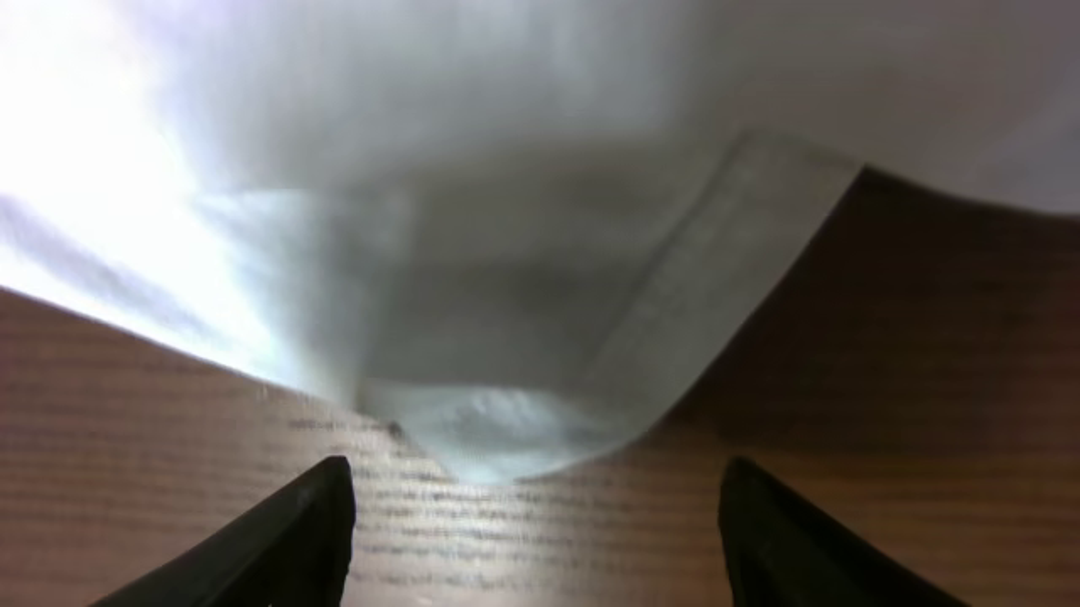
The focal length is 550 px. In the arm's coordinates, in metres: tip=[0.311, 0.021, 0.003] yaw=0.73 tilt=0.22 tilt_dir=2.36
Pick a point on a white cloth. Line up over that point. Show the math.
White cloth: pixel (436, 208)
Going straight down, the gripper lands at: (535, 457)
Offset right in the picture: about -0.018 m
Offset up in the picture: about 0.049 m
Picture right, in the arm's axes = (cos(yaw), sin(yaw)) = (cos(0.73), sin(0.73)) = (0.745, 0.667)
Picture up, in the arm's axes = (-sin(yaw), cos(yaw)) = (-0.667, 0.745)
Move = offset right * picture right + offset up * picture up = -0.018 * (0.745, 0.667) + 0.049 * (-0.667, 0.745) = (-0.046, 0.024) m
New position = tip + move = (0.311, 0.021) + (-0.046, 0.024) = (0.265, 0.045) m
Length of the move = sqrt((-0.046)^2 + 0.024^2) = 0.052 m
Lined up already (within 0.02 m)? 0.052 >= 0.02, so no
